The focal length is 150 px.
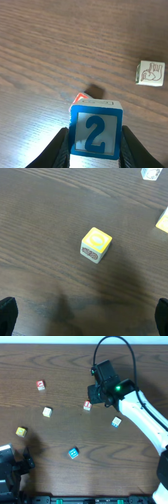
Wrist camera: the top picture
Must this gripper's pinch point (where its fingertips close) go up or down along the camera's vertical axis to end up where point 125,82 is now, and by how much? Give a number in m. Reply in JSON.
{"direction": "up", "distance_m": 0.036}

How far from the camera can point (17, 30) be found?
260 millimetres

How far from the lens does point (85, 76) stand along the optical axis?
0.23 metres

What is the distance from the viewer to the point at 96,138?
8.1cm

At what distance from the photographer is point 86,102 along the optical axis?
0.297ft

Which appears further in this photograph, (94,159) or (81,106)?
(94,159)

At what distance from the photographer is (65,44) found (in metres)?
0.24

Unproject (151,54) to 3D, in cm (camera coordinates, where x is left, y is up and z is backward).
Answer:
(-10.1, 4.3, -21.9)

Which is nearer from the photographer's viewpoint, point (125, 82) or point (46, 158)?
point (46, 158)

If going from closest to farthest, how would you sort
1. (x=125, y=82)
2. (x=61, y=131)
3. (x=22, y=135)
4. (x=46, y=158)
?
(x=46, y=158) → (x=61, y=131) → (x=125, y=82) → (x=22, y=135)

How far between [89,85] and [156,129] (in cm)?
11.6

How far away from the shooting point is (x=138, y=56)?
22.2 cm

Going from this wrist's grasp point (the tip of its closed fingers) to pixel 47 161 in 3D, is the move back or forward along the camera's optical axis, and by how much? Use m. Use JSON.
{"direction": "back", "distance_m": 0.033}

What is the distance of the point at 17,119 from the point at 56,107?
69 mm

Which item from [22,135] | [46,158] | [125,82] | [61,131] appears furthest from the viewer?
[22,135]

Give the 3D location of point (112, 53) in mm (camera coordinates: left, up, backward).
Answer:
(-44, 47, -229)

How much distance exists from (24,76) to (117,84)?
0.15 m

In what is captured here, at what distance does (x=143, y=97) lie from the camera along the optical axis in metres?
0.22

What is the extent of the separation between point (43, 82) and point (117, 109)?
0.615ft

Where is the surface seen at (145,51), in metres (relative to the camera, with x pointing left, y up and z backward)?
(-0.092, 0.048, -0.221)

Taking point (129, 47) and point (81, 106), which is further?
point (129, 47)

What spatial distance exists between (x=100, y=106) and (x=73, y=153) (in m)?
0.03

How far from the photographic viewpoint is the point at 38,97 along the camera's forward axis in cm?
24.7

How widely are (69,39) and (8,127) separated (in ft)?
0.57

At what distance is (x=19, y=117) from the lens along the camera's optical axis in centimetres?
25.1

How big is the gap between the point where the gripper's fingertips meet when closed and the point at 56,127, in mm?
155

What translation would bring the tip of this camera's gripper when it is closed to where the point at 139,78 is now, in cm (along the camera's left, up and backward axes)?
(-6.7, 4.1, -9.7)
